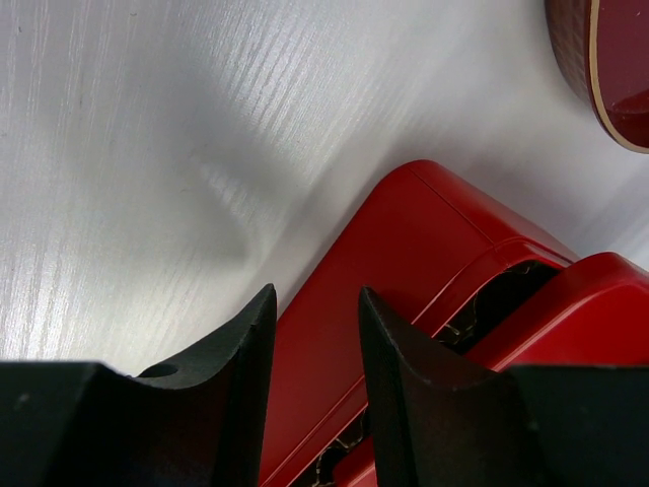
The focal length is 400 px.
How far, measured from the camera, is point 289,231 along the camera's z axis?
0.15 m

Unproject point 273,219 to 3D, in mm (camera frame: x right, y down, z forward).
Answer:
(-19, -10, 147)

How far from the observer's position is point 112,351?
0.15m

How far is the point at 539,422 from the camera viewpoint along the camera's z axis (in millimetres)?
35

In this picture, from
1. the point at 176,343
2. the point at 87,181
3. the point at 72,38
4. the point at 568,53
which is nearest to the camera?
the point at 72,38

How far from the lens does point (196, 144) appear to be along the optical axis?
0.379 ft

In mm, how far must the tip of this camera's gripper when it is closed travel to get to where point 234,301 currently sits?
39

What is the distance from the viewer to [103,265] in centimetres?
12.7

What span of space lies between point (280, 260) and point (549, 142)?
145 mm

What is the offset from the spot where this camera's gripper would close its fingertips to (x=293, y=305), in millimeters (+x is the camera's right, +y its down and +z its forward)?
(-11, 9, 30)

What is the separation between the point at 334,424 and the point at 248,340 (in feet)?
0.23

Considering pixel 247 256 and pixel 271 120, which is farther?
pixel 247 256

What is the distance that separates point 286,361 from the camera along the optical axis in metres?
0.17

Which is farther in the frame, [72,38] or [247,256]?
[247,256]

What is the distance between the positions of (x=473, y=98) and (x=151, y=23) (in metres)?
0.12

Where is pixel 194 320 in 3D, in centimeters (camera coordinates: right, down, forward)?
(-5.4, 3.0, 16.2)

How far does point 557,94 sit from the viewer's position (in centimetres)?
17.5

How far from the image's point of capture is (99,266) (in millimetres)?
127

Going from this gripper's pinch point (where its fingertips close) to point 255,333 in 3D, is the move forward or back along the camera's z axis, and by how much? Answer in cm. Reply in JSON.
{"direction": "back", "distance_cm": 5.0}

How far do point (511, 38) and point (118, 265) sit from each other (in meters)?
0.16

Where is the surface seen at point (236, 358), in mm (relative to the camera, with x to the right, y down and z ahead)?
(-18, 23, 82)

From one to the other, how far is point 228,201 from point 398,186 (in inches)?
2.47

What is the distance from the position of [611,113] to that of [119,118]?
0.703 feet

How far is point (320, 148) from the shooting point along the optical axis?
0.14 m

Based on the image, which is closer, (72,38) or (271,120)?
(72,38)

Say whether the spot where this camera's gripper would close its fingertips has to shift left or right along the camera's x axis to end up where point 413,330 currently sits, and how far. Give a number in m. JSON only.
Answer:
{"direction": "right", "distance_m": 0.026}

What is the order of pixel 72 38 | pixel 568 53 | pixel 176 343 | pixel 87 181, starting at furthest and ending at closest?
pixel 176 343 → pixel 568 53 → pixel 87 181 → pixel 72 38
